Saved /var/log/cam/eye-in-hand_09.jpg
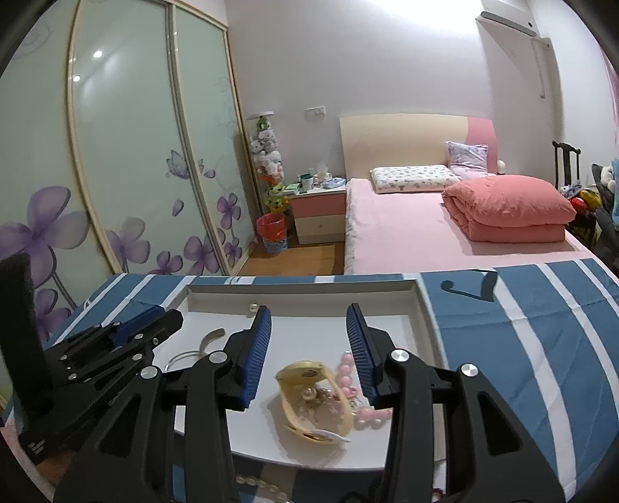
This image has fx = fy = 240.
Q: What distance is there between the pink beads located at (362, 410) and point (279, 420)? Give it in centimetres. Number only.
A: 7.2
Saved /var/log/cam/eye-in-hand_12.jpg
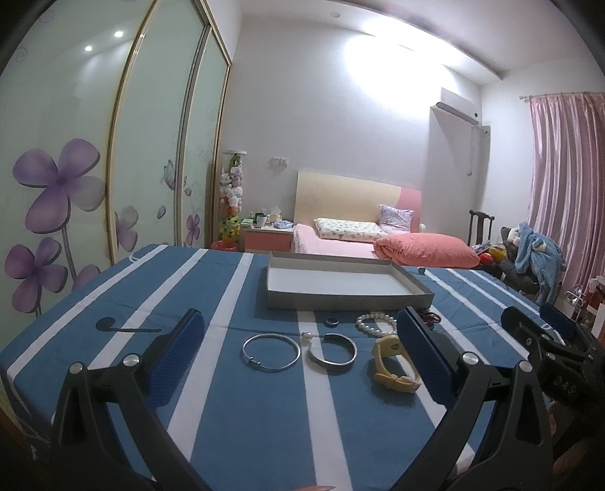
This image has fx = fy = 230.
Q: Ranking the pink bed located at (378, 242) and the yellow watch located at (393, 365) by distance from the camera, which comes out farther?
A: pink bed
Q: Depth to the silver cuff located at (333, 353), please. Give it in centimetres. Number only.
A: 27.7
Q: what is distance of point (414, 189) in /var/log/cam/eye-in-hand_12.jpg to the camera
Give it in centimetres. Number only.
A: 242.2
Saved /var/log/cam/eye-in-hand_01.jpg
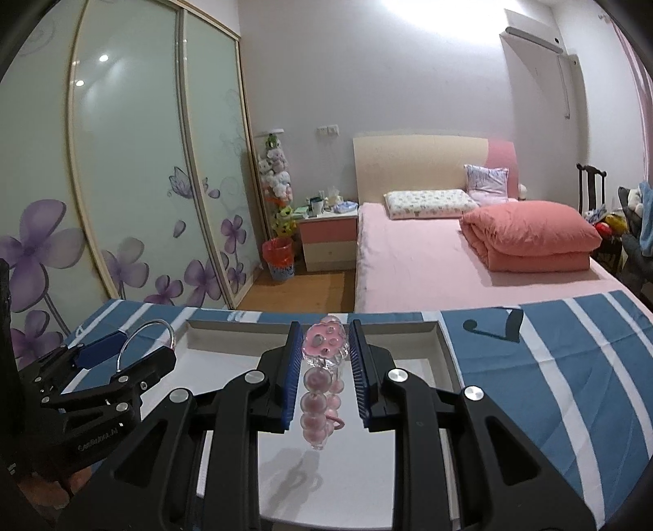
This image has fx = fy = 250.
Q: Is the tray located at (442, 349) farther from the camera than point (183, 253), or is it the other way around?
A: point (183, 253)
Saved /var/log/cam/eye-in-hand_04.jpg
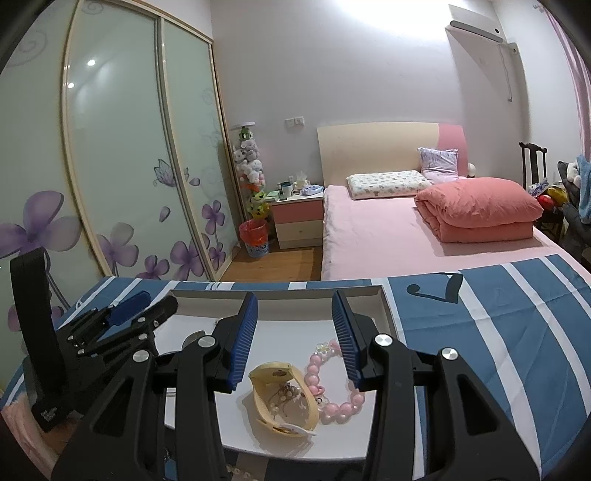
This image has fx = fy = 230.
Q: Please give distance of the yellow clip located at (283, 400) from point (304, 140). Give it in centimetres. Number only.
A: 206.6
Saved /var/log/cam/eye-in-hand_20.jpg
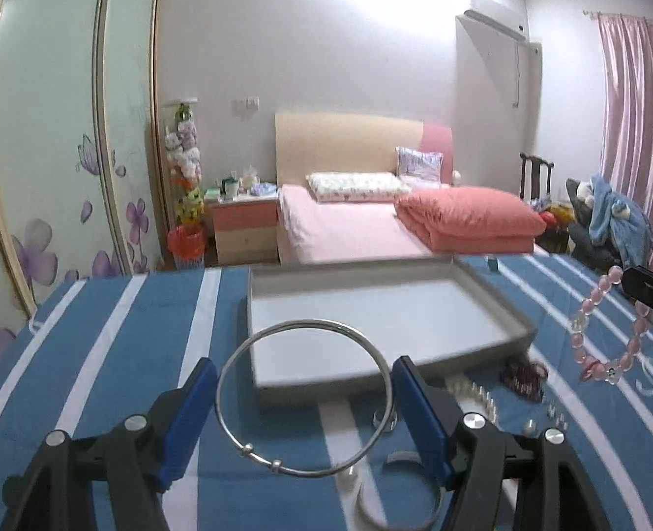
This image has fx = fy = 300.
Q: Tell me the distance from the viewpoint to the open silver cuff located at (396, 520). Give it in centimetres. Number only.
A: 14.8
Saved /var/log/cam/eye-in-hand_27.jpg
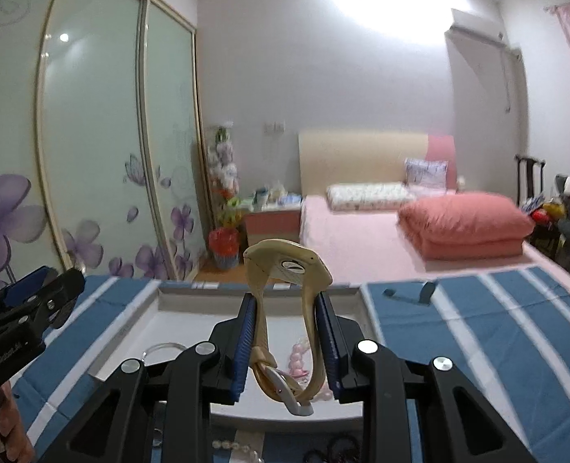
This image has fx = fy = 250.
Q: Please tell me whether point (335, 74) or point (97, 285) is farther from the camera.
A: point (335, 74)
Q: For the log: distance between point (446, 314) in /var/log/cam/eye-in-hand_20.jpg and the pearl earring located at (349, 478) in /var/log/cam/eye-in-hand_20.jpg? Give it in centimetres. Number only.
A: 25.6
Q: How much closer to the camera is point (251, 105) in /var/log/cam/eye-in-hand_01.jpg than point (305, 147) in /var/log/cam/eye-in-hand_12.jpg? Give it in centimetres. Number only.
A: 44.5
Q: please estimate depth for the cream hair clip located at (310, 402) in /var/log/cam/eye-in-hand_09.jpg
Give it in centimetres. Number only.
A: 17.5
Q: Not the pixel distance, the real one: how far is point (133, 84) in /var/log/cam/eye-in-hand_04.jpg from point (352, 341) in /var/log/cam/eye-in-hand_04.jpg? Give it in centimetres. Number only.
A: 155.3
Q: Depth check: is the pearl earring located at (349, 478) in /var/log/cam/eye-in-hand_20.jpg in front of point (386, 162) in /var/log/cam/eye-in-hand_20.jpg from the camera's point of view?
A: yep
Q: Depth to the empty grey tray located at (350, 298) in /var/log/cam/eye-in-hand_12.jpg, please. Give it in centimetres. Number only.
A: 37.4
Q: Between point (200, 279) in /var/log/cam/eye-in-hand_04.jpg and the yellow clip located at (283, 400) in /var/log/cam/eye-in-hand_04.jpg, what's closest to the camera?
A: yellow clip located at (283, 400) in /var/log/cam/eye-in-hand_04.jpg
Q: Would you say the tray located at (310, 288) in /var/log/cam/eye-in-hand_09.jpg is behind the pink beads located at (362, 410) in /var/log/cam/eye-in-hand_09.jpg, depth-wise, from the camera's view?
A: yep
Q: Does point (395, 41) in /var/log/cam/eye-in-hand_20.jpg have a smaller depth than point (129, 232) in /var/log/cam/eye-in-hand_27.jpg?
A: nope
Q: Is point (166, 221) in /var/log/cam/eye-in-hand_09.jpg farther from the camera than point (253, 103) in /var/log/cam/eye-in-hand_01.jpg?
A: nope
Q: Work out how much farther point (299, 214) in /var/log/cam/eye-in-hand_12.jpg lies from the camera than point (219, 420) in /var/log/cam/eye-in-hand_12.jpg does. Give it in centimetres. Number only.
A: 221.0
